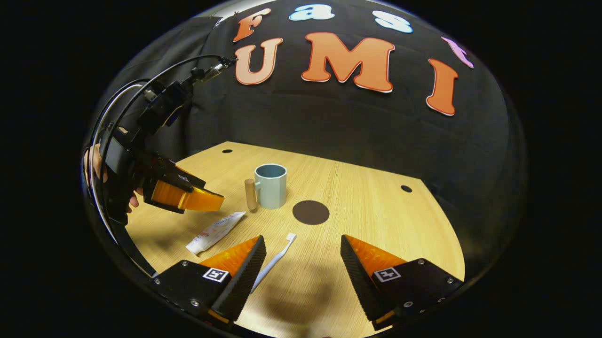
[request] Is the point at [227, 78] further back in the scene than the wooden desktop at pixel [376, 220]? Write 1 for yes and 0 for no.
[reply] 1
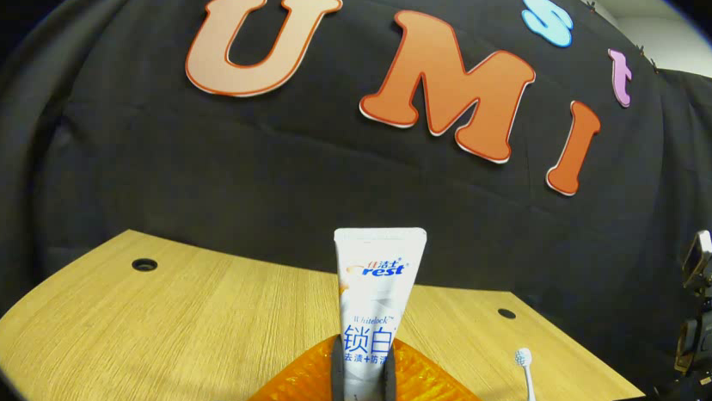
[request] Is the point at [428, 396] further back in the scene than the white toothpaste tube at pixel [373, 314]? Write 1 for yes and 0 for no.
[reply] 0
